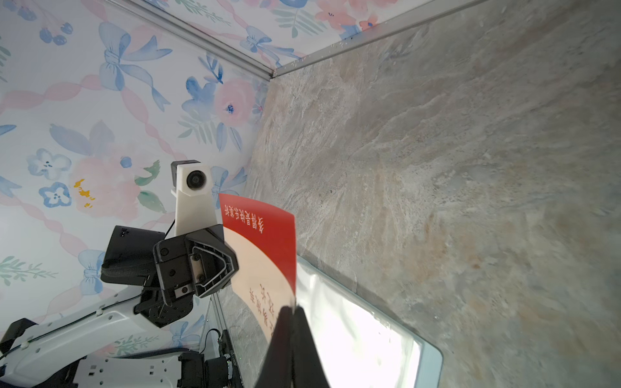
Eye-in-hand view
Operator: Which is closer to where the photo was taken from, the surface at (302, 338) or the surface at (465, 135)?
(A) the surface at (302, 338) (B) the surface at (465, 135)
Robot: A
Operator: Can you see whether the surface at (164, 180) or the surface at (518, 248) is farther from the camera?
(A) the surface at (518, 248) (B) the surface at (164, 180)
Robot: B
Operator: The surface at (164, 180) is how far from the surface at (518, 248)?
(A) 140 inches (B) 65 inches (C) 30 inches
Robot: C
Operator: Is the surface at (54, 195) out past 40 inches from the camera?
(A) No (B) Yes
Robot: A
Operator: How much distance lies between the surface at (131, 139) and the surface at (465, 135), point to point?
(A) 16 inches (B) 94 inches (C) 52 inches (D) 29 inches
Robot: D
